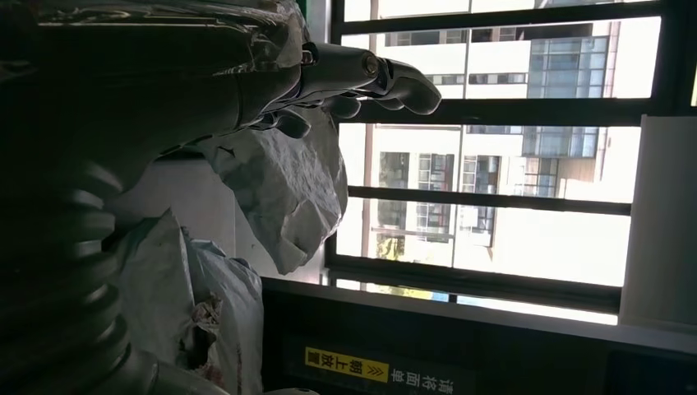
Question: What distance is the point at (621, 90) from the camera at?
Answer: 2.04 m

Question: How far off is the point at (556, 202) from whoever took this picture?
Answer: 2.20 m

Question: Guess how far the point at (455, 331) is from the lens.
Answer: 0.34 m

